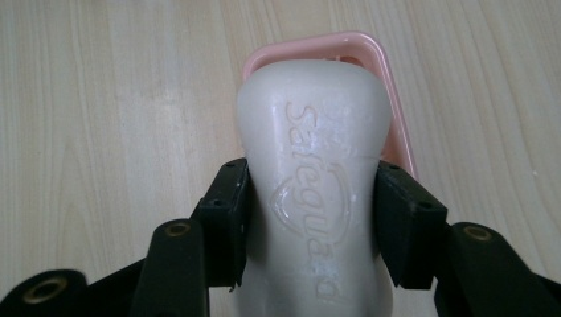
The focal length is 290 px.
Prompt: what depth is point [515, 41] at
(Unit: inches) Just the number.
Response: 7.8

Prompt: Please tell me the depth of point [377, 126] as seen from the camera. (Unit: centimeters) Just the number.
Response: 7.7

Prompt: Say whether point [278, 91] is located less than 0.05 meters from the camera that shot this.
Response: no

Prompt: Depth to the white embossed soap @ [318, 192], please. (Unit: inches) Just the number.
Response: 2.8

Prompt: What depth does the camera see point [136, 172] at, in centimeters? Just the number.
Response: 19.2

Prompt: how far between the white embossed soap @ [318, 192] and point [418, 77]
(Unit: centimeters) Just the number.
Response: 16.6

